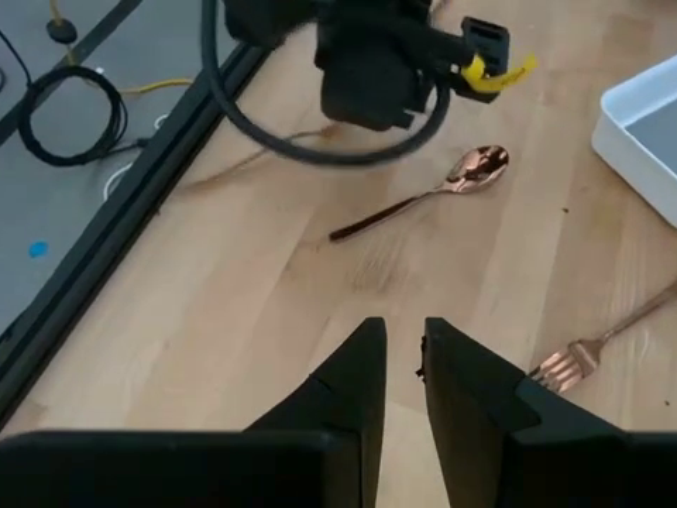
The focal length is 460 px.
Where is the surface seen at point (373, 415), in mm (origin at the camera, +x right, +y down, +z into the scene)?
(5, 23, 64)

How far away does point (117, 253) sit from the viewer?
344mm

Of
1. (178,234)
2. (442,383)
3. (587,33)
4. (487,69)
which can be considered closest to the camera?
(442,383)

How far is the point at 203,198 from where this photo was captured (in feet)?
1.22

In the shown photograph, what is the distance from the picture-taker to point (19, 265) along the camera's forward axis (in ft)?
4.31

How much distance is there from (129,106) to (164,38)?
33.8 cm

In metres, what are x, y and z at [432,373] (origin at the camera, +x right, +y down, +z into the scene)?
(0.020, 0.026, 0.097)

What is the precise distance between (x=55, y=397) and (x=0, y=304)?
1195mm

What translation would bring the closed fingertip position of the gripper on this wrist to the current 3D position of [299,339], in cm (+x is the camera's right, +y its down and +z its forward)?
(-4.4, 3.9, 21.0)

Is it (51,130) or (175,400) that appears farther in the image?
(51,130)

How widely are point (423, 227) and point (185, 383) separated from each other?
0.671ft

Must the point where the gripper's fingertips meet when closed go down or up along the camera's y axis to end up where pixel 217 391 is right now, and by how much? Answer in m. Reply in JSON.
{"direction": "down", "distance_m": 0.070}

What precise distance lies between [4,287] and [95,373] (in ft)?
4.02

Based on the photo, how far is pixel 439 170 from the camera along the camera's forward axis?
381 mm

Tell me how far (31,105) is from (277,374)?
4.314ft

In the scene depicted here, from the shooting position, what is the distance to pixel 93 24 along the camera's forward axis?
1.76 metres

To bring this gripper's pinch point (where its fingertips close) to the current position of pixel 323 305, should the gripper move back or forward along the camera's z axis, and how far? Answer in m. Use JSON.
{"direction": "forward", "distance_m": 0.221}

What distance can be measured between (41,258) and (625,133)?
1439 millimetres

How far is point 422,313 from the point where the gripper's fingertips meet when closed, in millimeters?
222

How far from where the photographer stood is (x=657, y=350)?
309 mm

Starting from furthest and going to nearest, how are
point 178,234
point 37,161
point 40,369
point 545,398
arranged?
point 37,161, point 178,234, point 40,369, point 545,398

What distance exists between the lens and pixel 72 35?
1221 millimetres

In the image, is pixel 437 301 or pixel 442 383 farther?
pixel 437 301

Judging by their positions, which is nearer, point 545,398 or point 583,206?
point 545,398

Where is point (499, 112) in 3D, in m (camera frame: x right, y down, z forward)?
(0.148, -0.130, 0.409)

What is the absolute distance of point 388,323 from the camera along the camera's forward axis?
1.058 feet

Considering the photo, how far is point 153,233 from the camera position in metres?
0.36
